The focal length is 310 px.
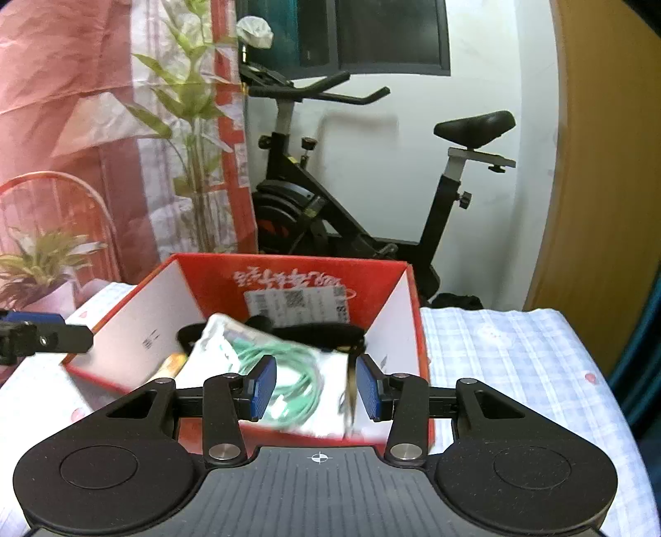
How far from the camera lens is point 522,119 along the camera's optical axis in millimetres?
767

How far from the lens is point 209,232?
0.867 meters

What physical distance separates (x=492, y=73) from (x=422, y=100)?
0.298 metres

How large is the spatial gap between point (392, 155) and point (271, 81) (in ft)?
1.732

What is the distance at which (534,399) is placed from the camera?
0.288m

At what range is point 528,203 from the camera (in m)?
0.758

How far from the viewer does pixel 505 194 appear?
941mm

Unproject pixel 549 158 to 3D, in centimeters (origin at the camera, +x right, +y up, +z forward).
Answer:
(59.7, 33.7, 57.1)

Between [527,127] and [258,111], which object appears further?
[258,111]

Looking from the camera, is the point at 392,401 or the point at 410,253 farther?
the point at 410,253

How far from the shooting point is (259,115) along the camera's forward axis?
1067 millimetres

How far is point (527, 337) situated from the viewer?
15.32 inches

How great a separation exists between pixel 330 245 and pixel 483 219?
23.64 inches

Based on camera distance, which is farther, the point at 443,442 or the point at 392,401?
the point at 443,442

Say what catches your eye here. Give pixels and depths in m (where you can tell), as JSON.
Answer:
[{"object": "white checked cloth", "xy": [517, 359], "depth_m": 0.349}, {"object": "green cable", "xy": [281, 364]}, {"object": "wooden panel", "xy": [612, 165]}, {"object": "plant", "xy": [194, 136], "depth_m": 0.721}, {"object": "red cardboard box", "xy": [298, 273], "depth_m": 0.359}]

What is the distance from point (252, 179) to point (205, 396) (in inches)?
44.15

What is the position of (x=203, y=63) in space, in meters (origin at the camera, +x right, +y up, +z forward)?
(-0.314, 0.626, 0.646)

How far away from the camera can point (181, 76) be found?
1.986 feet
